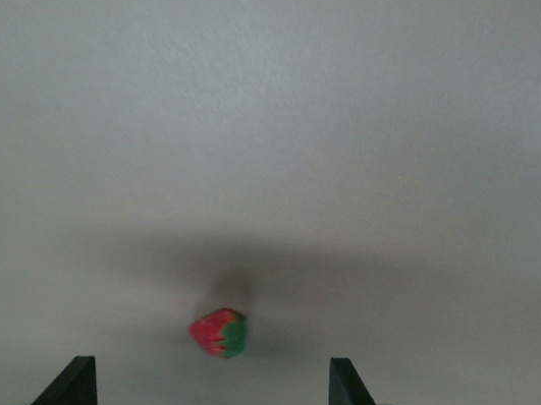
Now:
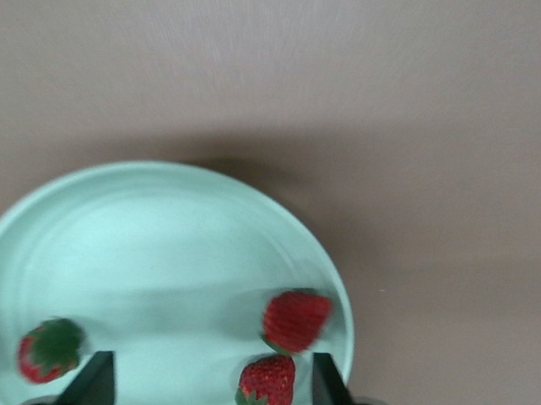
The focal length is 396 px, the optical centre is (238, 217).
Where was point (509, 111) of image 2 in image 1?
[4, 47]
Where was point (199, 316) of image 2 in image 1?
out of view
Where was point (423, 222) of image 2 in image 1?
out of view
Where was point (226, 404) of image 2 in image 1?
out of view
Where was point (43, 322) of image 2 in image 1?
out of view
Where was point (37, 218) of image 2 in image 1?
out of view
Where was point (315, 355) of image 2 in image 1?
on the gripper
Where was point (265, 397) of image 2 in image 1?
out of view
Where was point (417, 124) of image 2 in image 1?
out of view
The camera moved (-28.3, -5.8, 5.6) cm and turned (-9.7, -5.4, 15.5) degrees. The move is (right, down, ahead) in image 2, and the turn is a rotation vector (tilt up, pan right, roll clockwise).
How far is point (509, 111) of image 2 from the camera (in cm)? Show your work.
In image 1: (4, 47)
Lens distortion: small
With the camera's turn undone = (4, 47) rotated by (9.7, 5.4, -15.5) degrees = (-9, 42)
Disparity in x = -9 − 509 = -518 px
Pixels from centre = -9 − 238 = -247 px
Depth = (focal length × move right − pixels from centre × move ahead) / disparity = (396 × (-28.3) − (-247) × 5.6) / (-518) = (-11206.8 − (-1383.2)) / (-518) = -9823.6 / (-518) = 19.0 cm
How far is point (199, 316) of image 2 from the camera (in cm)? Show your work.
In image 1: out of view, so can't triangulate
Depth ≈ 22.1 cm
